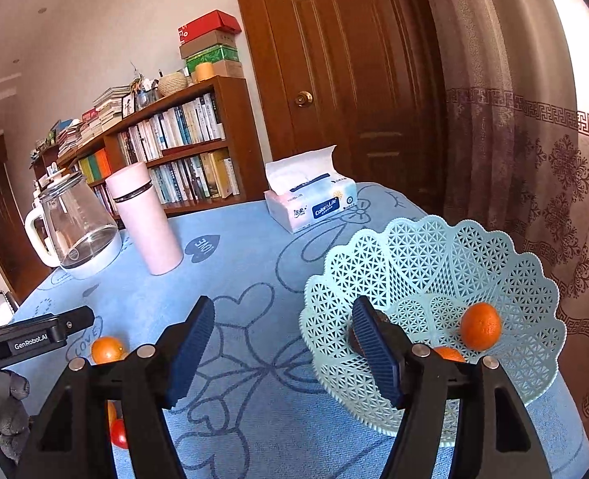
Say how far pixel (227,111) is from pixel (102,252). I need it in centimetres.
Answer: Roughly 72.5 centimetres in a straight line.
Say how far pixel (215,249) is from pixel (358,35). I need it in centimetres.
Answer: Roughly 102.0 centimetres in a straight line.
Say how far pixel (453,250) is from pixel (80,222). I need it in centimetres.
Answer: Roughly 57.4 centimetres in a straight line.
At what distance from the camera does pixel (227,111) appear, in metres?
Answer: The depth is 0.875 metres.
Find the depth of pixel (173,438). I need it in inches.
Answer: I'd estimate 5.5 inches.
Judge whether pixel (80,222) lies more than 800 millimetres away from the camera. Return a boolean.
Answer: False
